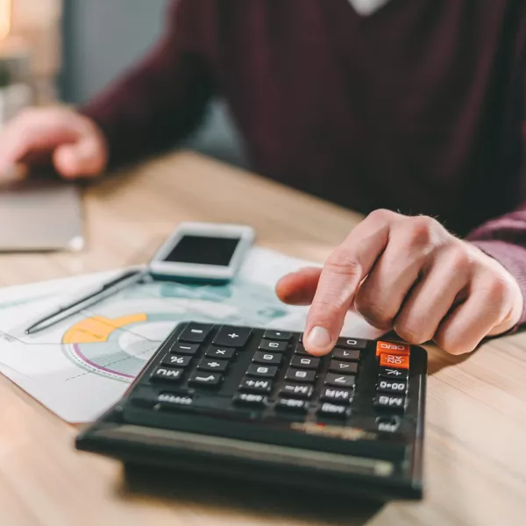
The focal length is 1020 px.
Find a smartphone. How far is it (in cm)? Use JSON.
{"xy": [202, 252], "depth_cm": 72.5}
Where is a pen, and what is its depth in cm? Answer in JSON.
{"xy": [88, 299], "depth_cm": 64.6}
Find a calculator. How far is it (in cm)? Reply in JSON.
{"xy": [275, 410], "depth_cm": 50.8}
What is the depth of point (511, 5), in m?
0.923
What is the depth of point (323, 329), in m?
0.564
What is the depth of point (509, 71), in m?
0.961
